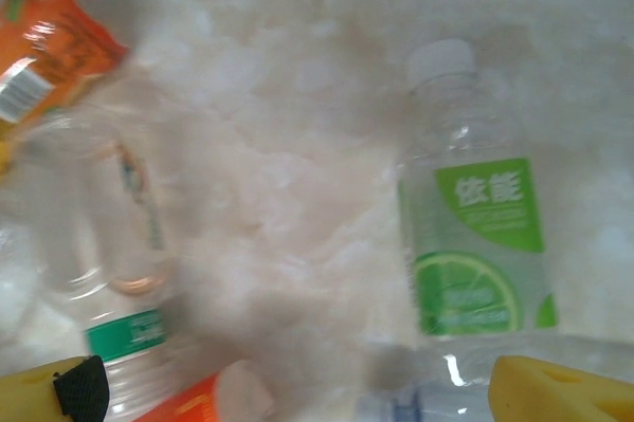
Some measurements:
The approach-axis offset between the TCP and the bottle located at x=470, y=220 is 8.8 centimetres.
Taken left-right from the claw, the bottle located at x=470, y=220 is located 7.3 centimetres to the right.
